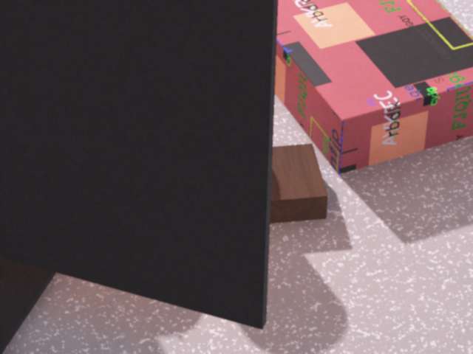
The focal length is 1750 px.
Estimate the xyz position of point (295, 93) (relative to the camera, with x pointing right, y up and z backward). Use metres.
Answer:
(0.051, 0.071, -1.485)

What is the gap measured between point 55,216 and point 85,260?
4.0 centimetres

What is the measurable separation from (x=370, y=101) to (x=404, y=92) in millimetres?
31

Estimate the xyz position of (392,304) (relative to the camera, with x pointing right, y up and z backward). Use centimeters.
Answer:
(11.9, -9.7, -133.0)

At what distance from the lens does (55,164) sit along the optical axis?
3.867ft

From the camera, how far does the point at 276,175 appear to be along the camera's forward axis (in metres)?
1.408

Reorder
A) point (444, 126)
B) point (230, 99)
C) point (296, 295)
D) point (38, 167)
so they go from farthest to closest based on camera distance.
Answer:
point (444, 126), point (296, 295), point (38, 167), point (230, 99)

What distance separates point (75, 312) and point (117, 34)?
11.92 inches

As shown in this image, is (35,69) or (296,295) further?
(296,295)

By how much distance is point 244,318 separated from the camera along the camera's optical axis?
1.205 m

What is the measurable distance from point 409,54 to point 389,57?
0.017 meters

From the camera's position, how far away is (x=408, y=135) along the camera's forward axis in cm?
145.3

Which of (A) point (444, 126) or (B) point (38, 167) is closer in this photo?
(B) point (38, 167)

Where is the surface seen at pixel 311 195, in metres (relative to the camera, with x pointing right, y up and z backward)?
(0.060, -0.015, -1.389)

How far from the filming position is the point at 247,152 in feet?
3.640

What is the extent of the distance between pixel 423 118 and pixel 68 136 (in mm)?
395

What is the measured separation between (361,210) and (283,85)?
0.505 feet

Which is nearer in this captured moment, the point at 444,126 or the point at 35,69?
the point at 35,69

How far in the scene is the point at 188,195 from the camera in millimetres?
1152

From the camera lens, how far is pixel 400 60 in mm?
1472

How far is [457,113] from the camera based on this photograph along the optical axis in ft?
4.799

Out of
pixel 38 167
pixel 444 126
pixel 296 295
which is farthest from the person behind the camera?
pixel 444 126

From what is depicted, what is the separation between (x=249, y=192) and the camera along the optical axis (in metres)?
1.130
